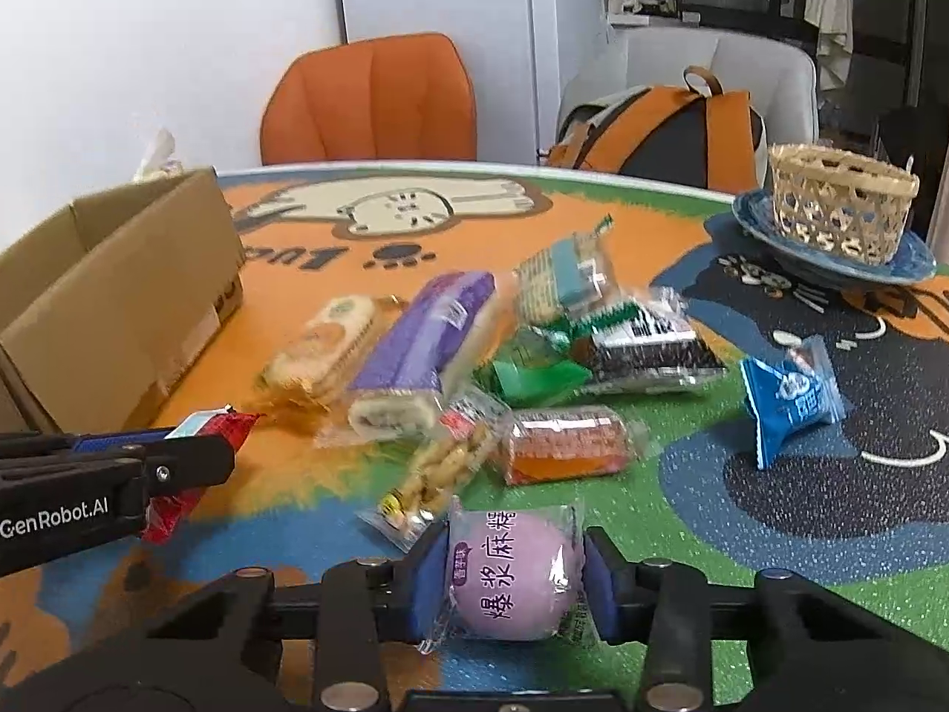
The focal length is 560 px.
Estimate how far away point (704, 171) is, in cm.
68.5
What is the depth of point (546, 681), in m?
0.154
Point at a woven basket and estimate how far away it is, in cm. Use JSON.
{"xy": [846, 204], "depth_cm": 28.9}
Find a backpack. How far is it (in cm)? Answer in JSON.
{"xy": [660, 133], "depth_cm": 72.9}
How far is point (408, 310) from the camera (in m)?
0.270
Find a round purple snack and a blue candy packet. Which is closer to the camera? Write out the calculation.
Round purple snack: pixel (511, 565), depth ~ 12.6 cm
Blue candy packet: pixel (796, 395), depth ~ 20.7 cm
Compare the depths: 12.6 < 20.7
Closer: round purple snack
